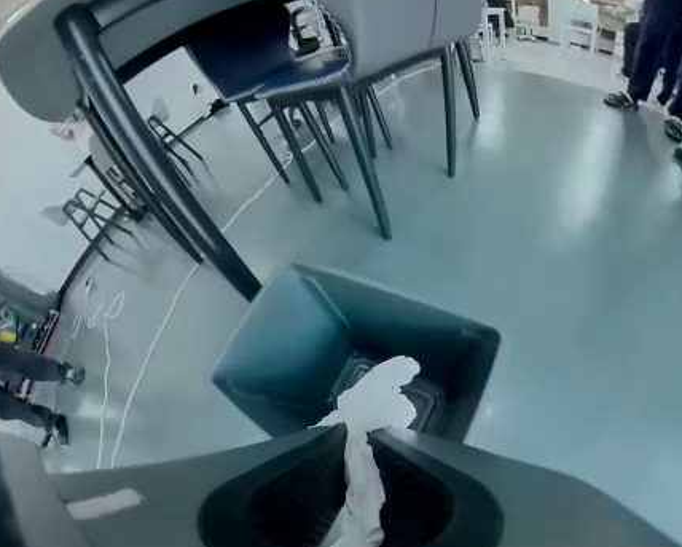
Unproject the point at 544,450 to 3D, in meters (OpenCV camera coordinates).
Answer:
(0.357, 0.301, 0.269)

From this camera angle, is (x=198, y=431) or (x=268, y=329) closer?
(x=268, y=329)

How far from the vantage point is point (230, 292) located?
0.79m

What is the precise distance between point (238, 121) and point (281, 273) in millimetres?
3143

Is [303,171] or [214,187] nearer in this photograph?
[303,171]

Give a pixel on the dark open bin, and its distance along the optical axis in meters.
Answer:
[308,337], 0.349 meters

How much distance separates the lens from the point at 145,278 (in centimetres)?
112.6

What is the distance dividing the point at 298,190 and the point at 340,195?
0.22 meters

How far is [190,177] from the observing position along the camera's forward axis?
6.270ft

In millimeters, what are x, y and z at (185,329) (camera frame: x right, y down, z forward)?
(-556, 181, 780)

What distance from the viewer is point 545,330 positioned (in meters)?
0.39

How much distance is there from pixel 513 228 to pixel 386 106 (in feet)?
3.68

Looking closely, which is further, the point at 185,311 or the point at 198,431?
the point at 185,311

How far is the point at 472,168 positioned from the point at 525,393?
703 mm

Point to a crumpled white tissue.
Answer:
(370, 417)

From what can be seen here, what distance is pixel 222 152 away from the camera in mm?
1978

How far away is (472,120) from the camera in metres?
0.91

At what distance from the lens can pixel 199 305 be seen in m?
0.82

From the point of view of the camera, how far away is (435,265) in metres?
0.57
